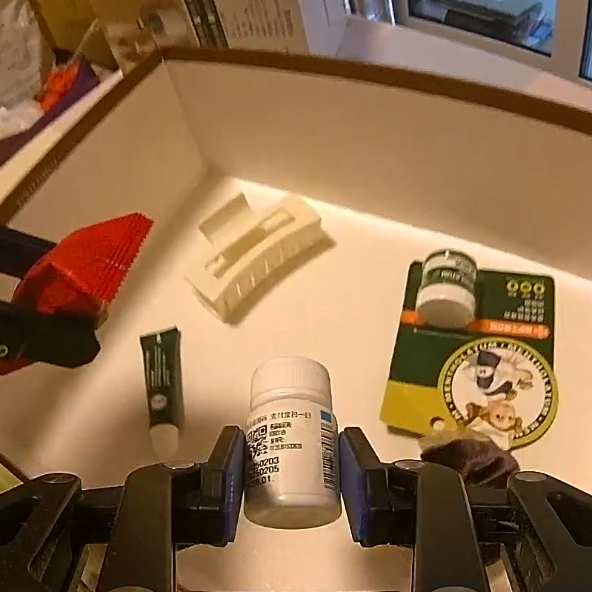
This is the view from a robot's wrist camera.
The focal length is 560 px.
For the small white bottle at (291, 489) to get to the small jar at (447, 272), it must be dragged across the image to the right.
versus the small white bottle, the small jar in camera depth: farther
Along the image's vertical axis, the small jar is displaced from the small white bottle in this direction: up.
